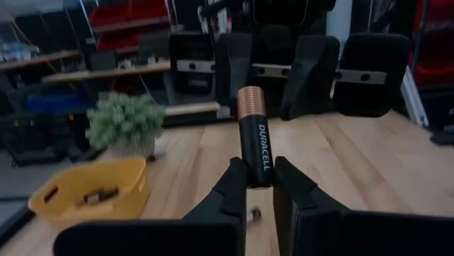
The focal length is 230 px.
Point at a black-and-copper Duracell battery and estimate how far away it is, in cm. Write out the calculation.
Location: (254, 132)
Endpoints: (241, 139), (269, 135)
Size in the image = √((269 − 241)² + (139 − 135)²) = 28 px
Physical size ≈ 1.3 cm
Distance = focal length × physical size / size in the image = 230 × 1.3 / 28 = 10.7 cm
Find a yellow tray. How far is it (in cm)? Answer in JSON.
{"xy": [120, 173], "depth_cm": 40.3}
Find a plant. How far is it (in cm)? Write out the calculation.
Location: (126, 118)
Endpoints: (89, 120), (162, 120)
Size in the image = 162 − 89 = 73 px
Physical size ≈ 13.6 cm
Distance = focal length × physical size / size in the image = 230 × 13.6 / 73 = 42.8 cm
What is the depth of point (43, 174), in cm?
220.8
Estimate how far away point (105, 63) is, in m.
2.601
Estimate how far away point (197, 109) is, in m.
0.718
